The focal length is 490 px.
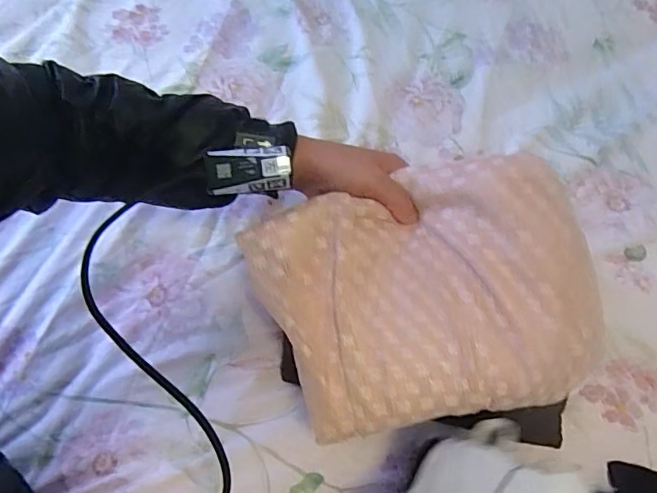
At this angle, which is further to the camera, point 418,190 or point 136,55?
point 136,55

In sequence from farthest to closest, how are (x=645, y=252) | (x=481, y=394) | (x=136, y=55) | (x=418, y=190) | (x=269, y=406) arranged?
(x=136, y=55) → (x=645, y=252) → (x=269, y=406) → (x=418, y=190) → (x=481, y=394)

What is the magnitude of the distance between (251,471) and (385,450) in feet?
0.417

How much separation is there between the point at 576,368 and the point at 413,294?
5.66 inches

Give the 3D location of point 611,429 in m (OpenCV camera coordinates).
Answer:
(0.282, 0.183, 0.494)

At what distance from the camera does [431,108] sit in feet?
2.069

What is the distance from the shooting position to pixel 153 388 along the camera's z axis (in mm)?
480

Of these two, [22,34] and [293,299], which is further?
[22,34]

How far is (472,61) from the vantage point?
0.663 meters

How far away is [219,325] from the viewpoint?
19.73 inches

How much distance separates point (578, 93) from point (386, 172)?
0.380m

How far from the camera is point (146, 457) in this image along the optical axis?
0.459m

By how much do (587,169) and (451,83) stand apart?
0.201m

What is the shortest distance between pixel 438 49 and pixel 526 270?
1.317 ft

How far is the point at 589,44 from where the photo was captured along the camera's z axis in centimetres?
68.9

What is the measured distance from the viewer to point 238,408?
47.7 centimetres

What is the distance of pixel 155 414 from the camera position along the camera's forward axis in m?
0.473

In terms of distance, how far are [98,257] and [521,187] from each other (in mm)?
418

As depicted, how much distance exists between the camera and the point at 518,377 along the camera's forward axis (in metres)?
0.374

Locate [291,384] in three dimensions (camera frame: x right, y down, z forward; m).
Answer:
(-0.037, 0.139, 0.496)

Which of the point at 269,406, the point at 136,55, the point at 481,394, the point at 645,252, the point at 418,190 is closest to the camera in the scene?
the point at 481,394

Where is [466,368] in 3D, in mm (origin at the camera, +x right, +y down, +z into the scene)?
(105, 93, 375)
